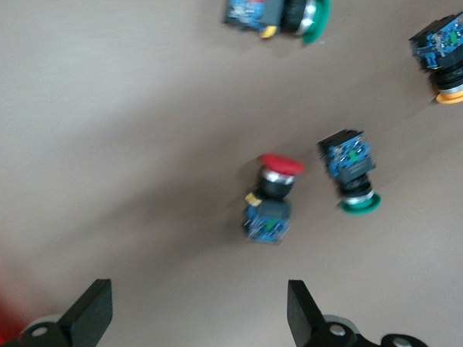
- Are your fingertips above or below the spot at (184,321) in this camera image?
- In the camera image, the fingertips are above the spot at (184,321).
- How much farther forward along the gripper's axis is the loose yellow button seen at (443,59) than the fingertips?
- About 12.3 centimeters along the axis.
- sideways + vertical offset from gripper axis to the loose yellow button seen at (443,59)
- The gripper should go 21.7 centimeters to the right and 15.8 centimeters up.
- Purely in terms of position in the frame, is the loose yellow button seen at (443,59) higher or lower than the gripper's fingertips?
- In the frame, the loose yellow button seen at (443,59) appears higher than the gripper's fingertips.
